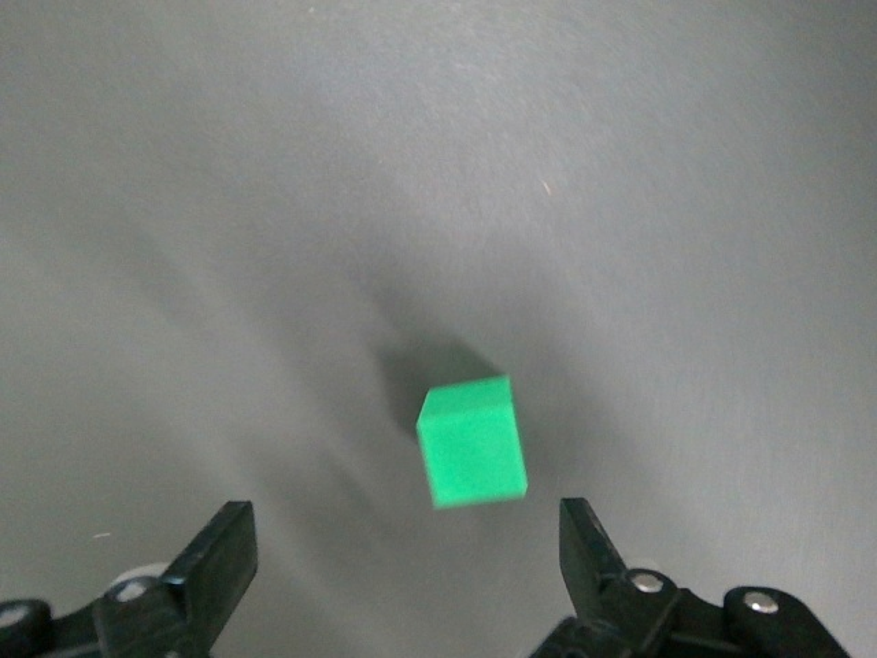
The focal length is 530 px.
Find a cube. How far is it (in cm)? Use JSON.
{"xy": [473, 442], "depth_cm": 18.9}
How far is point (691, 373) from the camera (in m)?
0.212
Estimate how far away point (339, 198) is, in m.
0.208
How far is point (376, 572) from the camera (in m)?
0.245
